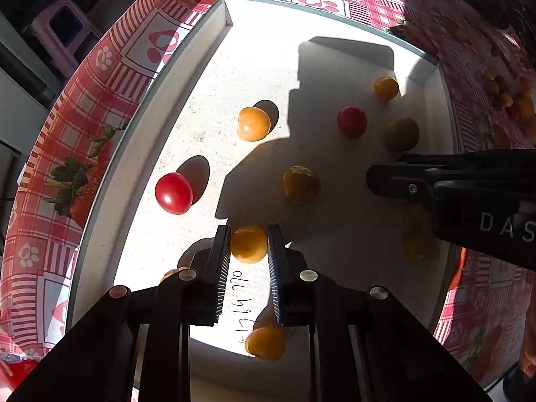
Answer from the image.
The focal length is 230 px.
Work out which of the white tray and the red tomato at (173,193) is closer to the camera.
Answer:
The red tomato.
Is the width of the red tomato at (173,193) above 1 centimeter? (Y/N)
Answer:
Y.
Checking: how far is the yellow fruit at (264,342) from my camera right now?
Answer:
About 9.4 centimeters.
